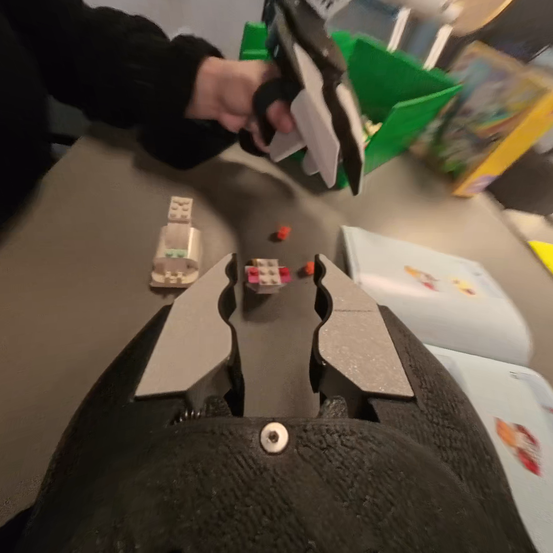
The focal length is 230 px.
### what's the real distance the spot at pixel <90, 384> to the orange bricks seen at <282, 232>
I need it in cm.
18.0

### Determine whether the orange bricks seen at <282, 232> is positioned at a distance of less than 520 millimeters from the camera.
Yes

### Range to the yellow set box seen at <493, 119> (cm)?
32.0

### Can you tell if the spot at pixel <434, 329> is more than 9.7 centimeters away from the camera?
Yes

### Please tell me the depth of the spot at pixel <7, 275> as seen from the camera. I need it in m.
0.152

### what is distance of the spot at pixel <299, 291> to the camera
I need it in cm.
20.0

